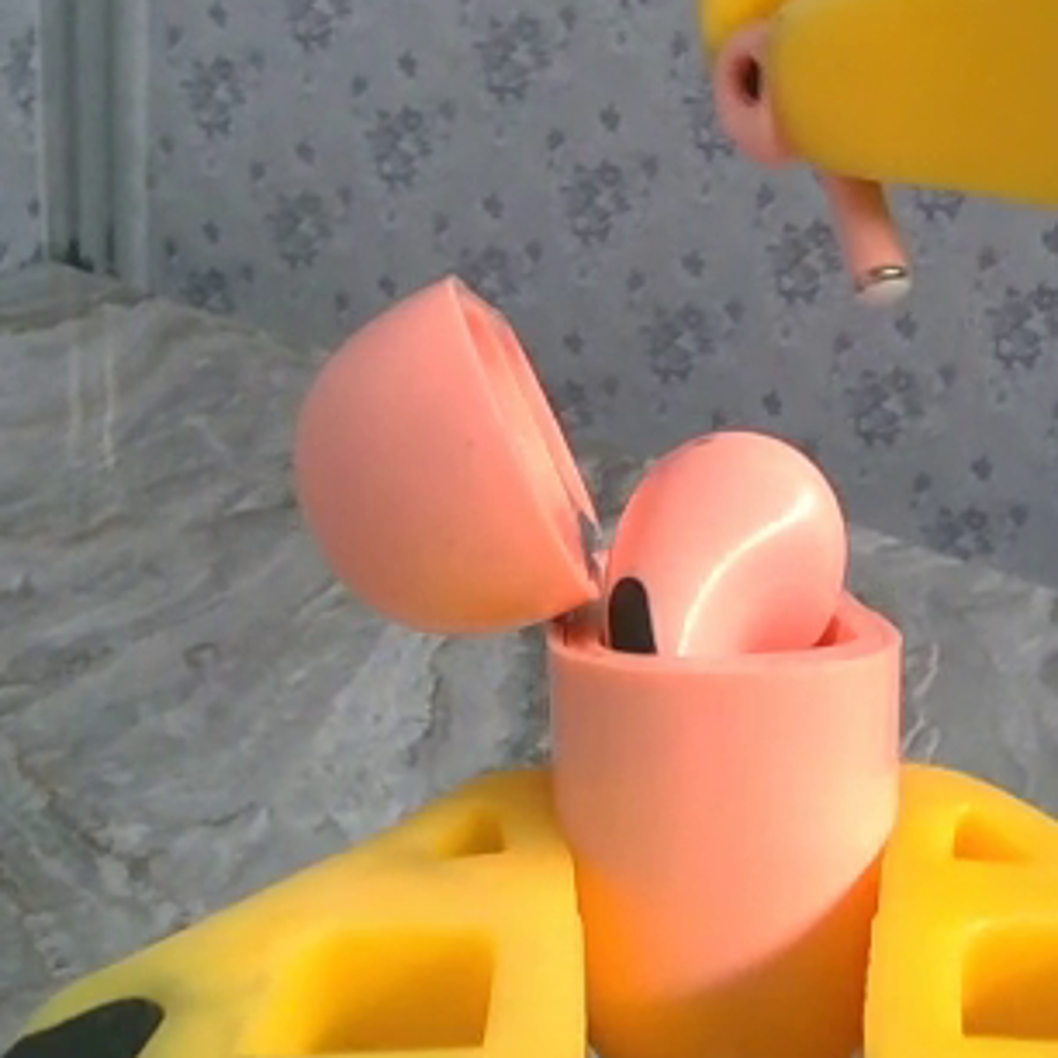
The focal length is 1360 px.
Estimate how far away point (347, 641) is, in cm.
52.5
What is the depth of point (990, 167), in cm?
11.1
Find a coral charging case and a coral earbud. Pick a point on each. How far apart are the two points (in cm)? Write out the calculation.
Coral charging case: pixel (727, 786), depth ≈ 7.1 cm
Coral earbud: pixel (734, 527), depth ≈ 8.0 cm
Offset across the image ≈ 1.3 cm
Depth offset = 8.0 − 7.1 = 0.9 cm
Straight-line distance = √(offset across the image² + depth offset²) = √(1.3² + 0.9²) = 1.6 cm
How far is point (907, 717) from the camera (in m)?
0.545
